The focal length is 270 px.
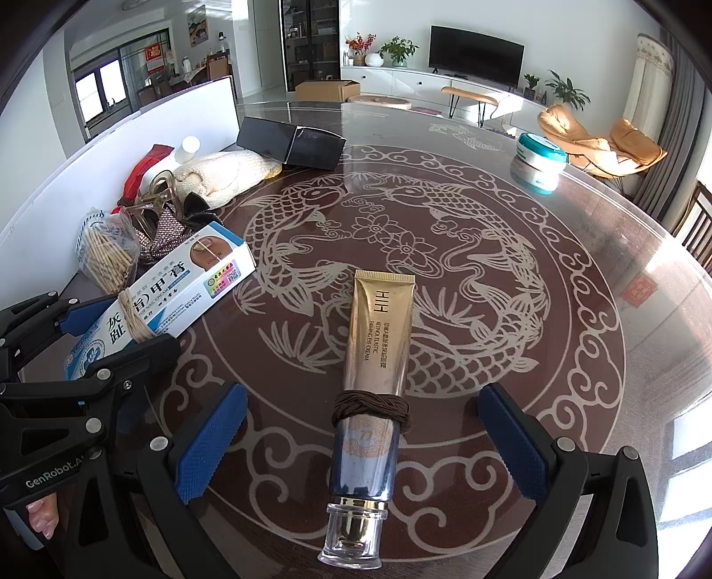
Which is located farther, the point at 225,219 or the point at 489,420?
the point at 225,219

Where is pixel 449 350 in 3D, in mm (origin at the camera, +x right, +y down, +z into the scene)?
(43, 22, 127)

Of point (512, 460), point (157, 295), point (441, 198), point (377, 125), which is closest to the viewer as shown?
point (512, 460)

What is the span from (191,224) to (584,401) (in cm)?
26.2

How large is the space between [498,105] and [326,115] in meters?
2.190

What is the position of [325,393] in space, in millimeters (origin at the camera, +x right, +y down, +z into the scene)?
(-16, 39, 115)

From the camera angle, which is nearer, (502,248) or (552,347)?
(552,347)

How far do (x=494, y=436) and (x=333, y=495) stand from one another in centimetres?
6.4

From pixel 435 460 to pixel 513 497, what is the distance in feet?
0.139

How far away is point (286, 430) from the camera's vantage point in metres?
0.105

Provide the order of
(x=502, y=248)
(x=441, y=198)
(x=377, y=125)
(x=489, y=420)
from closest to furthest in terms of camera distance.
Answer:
(x=489, y=420) → (x=502, y=248) → (x=441, y=198) → (x=377, y=125)

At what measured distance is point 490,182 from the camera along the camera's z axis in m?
0.230

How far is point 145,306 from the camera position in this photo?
4.44 inches

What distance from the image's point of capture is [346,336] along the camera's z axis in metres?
0.132

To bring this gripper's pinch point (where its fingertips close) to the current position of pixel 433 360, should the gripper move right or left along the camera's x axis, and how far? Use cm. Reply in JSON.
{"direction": "right", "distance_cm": 3.3}

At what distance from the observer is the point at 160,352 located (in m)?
0.108

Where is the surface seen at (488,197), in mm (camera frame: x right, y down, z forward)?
(114, -96, 212)

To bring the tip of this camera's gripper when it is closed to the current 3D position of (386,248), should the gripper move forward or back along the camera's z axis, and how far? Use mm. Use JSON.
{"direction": "forward", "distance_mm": 39}

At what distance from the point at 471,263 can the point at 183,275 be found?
17.0 cm

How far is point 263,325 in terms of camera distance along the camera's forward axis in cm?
13.6

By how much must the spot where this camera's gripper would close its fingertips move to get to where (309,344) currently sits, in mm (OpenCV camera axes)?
(-25, -18, 0)

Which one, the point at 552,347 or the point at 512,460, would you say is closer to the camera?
the point at 512,460

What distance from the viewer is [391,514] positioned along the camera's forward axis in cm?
8.4

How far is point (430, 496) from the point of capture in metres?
0.088

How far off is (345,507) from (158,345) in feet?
0.359

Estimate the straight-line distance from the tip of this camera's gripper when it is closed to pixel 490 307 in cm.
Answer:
8.1

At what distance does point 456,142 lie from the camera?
29.4 cm
